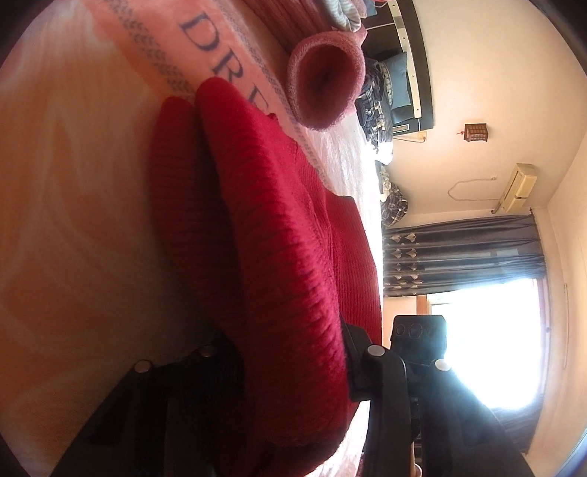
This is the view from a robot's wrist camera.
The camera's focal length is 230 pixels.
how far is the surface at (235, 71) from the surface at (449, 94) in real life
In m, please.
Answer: 1.93 m.
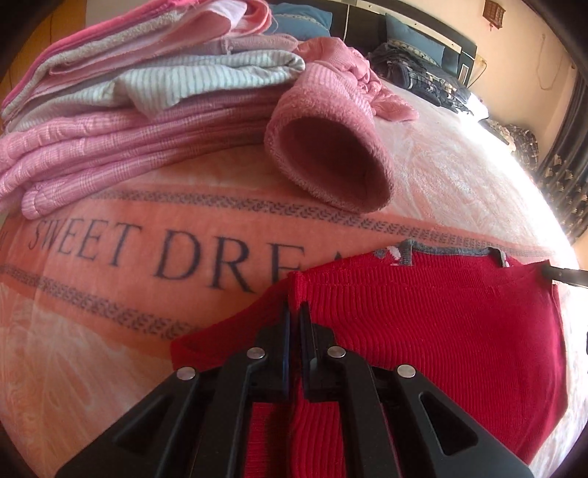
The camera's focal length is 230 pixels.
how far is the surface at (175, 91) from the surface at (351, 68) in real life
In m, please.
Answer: 0.45 m.
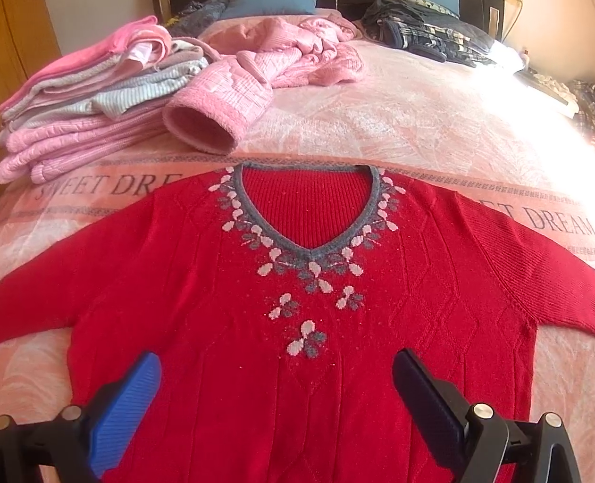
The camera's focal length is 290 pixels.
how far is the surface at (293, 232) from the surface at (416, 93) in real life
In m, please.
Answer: 0.51 m.
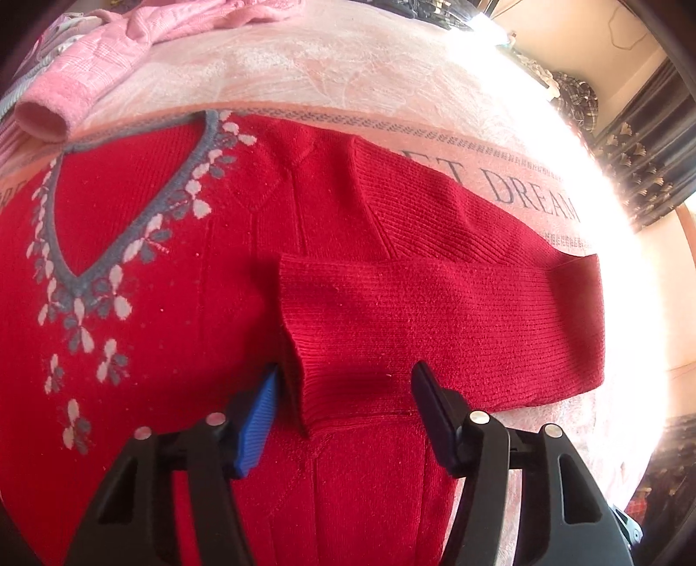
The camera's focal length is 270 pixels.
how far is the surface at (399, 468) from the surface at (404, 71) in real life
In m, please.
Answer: 0.42 m.
